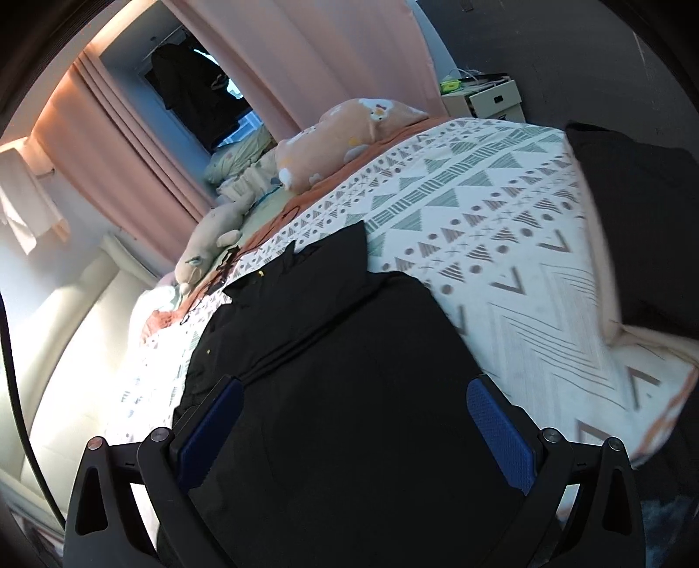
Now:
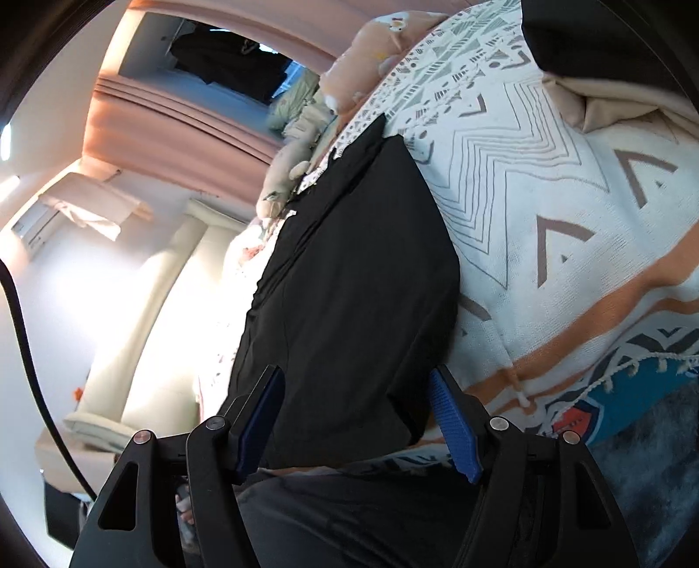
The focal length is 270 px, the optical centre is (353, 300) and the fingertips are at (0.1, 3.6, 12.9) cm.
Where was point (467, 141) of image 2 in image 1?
[509, 324]
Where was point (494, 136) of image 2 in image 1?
[537, 329]
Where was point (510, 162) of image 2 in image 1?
[554, 365]
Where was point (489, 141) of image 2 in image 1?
[533, 334]
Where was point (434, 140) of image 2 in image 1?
[465, 305]
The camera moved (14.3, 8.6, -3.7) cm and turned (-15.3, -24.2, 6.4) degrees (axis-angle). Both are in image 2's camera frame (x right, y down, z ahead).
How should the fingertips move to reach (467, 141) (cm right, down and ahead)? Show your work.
Match in image 1: (509, 324)
Lens distortion: noticeable, but triangulation still works here
Without the rotation = (509, 324) rotated by (15.3, 24.2, -6.4) degrees = (735, 208)
Parallax in x = 735 - 467 = 268 px
Pixels from centre = 735 - 353 = 382 px
Depth = (focal length * move right - pixels from centre * move ahead) / parallax = (270 * 14.3 - 382 * (-3.7)) / 268 = (3861 - (-1413.4)) / 268 = 5274.4 / 268 = 19.7 cm
Right of the camera ~ 10.3 cm
Down from the camera ~ -14.3 cm
Offset = (right, down, depth) - fingertips = (10.3, -14.3, 19.7) - (0.1, 3.6, 12.9) = (10.2, -17.9, 6.8) cm
Is that point where the fingertips would close? no
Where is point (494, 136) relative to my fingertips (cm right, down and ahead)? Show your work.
Match in image 1: (537, 329)
Lens distortion: too large to triangulate
Depth by eye ~ 16.0 cm
Right of the camera ~ 10.9 cm
Down from the camera ~ -12.8 cm
Offset = (right, down, depth) - fingertips = (10.9, -12.8, 16.0) - (0.1, 3.6, 12.9) = (10.8, -16.4, 3.1) cm
Is that point where the fingertips would close? no
